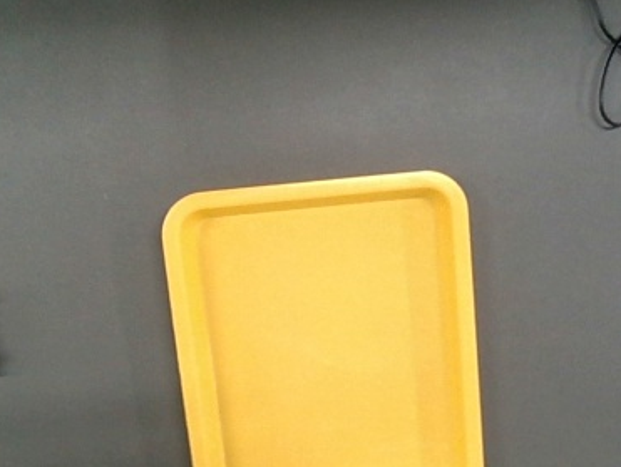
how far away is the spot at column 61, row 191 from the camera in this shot It's 22.9 in away.
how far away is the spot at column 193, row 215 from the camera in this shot It's 22.1 in away.
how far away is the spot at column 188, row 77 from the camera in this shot It's 22.8 in away.
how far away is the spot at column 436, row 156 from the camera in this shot It's 23.3 in away.
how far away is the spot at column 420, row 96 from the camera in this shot It's 23.2 in away.
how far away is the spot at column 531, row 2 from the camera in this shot It's 23.2 in away.
